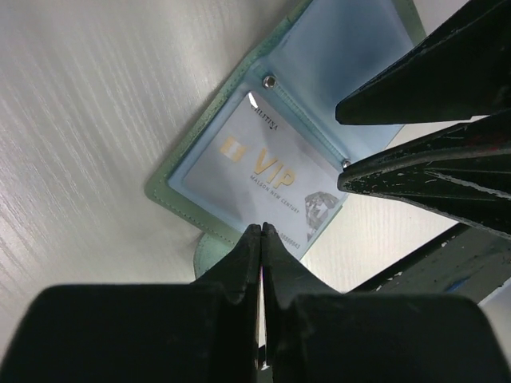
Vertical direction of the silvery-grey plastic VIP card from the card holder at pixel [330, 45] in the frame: down
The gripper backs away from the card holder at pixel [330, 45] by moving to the left.
